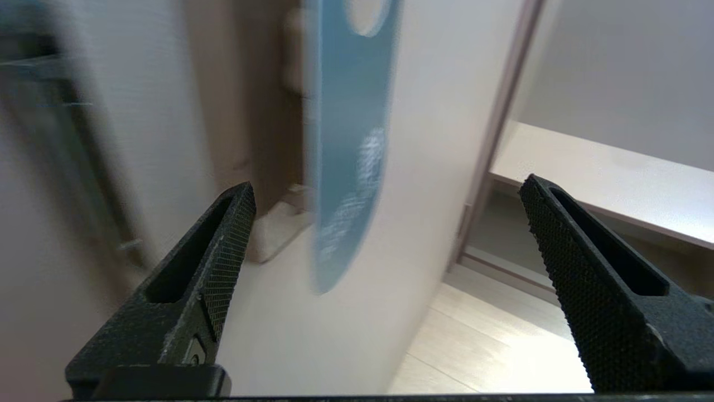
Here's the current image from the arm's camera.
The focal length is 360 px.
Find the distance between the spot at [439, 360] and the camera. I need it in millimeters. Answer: 1029
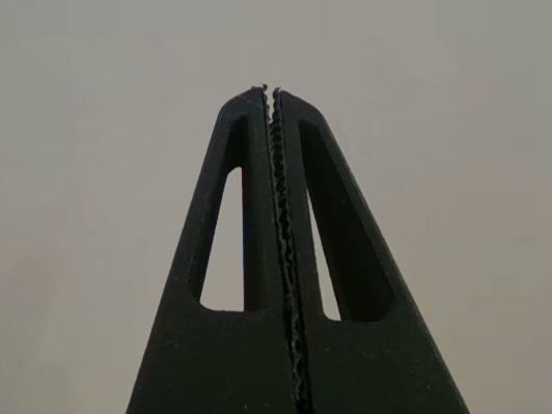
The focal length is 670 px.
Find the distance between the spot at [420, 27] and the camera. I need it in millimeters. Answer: 325
